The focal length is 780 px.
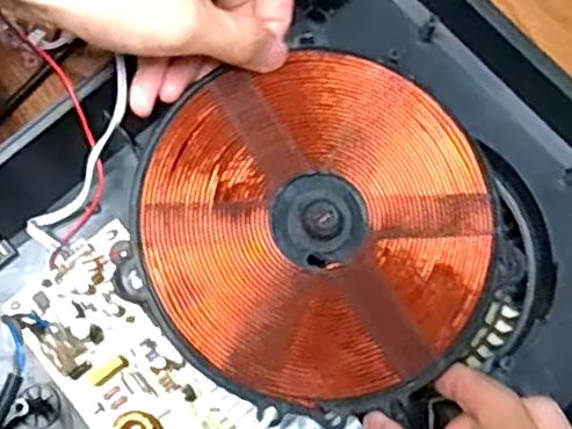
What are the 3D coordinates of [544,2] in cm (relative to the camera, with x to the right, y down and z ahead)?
(14.5, -11.9, 45.3)

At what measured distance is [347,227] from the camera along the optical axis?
0.338 metres

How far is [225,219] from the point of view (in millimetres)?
332

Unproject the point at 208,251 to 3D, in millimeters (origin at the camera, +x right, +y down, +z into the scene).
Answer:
(-33, 16, 329)

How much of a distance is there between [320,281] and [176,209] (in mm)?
68

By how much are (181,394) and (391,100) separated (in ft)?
0.549

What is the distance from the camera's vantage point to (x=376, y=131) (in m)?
0.350

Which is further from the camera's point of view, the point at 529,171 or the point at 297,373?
the point at 529,171

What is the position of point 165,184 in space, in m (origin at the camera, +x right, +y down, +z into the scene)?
(-0.051, -0.013, 0.328)

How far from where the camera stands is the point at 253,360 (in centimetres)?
32.4

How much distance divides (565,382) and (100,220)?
0.233m

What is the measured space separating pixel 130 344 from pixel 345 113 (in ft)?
0.487

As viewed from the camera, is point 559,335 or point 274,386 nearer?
point 274,386

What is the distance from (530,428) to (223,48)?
183mm

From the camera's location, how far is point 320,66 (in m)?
0.350

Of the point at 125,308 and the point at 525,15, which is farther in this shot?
the point at 525,15

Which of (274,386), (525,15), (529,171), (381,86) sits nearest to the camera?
(274,386)

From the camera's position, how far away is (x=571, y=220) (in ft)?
1.294

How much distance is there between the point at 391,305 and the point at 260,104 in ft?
0.339

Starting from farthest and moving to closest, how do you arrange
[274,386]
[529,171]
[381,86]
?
[529,171]
[381,86]
[274,386]

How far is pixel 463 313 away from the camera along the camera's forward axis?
1.109 feet

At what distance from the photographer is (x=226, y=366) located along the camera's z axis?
1.059 ft

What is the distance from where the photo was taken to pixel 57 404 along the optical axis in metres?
0.365
